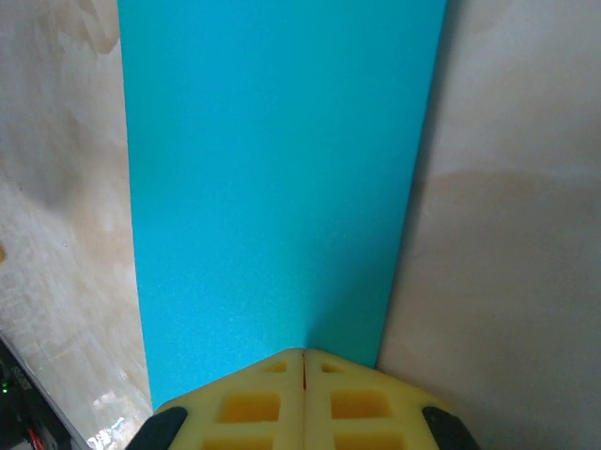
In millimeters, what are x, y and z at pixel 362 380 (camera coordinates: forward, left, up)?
(73, -12, -30)

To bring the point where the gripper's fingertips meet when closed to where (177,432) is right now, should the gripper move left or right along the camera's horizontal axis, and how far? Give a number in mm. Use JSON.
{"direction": "left", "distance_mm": 20}

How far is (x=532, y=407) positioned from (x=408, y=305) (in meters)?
0.026

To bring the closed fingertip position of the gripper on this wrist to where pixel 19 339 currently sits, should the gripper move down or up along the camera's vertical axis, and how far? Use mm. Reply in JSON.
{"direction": "down", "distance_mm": 68}

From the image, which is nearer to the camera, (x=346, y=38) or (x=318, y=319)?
(x=346, y=38)

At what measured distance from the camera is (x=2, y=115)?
20.1 centimetres

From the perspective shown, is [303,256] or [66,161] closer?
[303,256]

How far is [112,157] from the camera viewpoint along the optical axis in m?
0.132

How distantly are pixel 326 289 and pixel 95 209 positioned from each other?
118 millimetres

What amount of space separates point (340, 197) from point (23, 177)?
213 mm

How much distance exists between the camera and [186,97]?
0.096 m

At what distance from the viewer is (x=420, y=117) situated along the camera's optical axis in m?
0.060

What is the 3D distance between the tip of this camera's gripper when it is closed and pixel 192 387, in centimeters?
6.4

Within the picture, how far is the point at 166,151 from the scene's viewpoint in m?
0.108

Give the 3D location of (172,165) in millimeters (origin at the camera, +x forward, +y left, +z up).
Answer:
(108, 38, 19)

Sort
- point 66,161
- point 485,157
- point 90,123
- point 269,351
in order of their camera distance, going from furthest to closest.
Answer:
point 66,161 > point 90,123 > point 269,351 > point 485,157

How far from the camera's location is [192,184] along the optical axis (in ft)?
0.343

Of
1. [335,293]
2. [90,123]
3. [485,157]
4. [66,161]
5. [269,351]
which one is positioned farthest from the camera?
[66,161]

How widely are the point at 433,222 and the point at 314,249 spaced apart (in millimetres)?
27

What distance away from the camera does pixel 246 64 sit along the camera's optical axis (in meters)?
0.081

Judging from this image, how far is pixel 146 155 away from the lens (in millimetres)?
116

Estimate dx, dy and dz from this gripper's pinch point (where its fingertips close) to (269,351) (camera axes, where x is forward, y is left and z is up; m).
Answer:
(0.008, 0.009, 0.002)

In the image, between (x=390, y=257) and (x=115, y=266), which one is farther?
(x=115, y=266)

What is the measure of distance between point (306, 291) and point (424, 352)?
29 millimetres

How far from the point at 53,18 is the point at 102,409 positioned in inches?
8.37

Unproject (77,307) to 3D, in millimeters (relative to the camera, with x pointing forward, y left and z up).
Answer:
(204, 124, -44)

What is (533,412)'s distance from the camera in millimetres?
62
